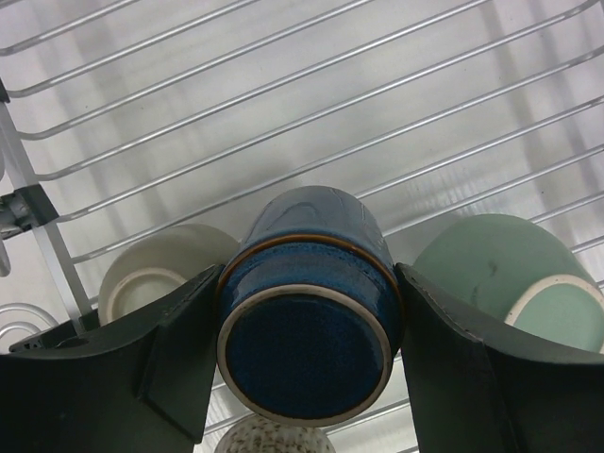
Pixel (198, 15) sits 23 centimetres from the camera.
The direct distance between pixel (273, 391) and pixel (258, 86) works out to 19 centimetres.
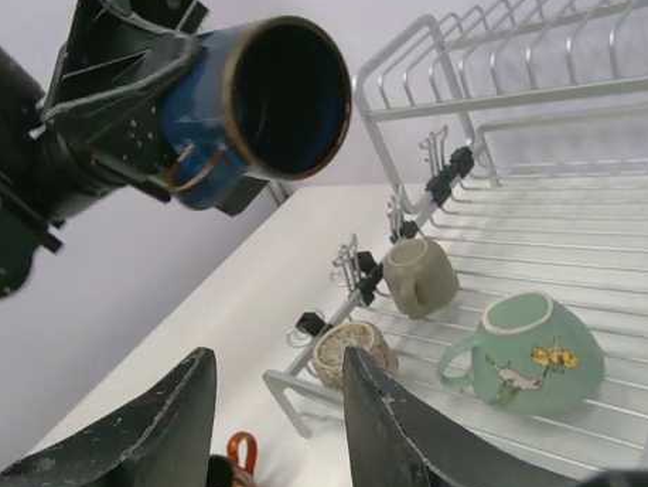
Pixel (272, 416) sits 57 centimetres from the camera.
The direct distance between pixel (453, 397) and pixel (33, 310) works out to 61 centimetres.
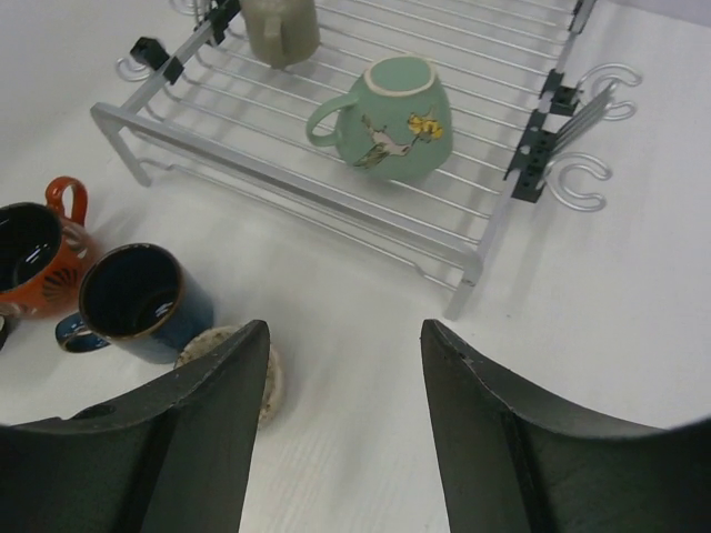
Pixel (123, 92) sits 44 centimetres from the camera.
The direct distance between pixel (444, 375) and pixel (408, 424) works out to 20 centimetres.
